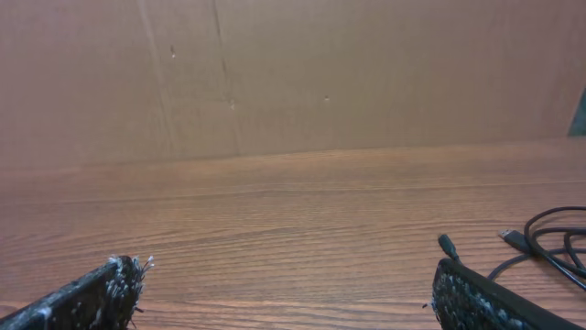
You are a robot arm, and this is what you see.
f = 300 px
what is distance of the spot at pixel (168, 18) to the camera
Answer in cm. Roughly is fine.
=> It's 55cm away.
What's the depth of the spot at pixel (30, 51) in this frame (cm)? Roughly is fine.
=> Roughly 60cm from the viewpoint.
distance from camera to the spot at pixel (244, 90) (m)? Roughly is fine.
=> Looks like 0.60m.
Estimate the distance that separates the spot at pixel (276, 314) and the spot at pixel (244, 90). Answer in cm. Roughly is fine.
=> About 43cm.
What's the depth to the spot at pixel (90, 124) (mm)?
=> About 657mm.
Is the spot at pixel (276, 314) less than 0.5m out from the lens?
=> Yep
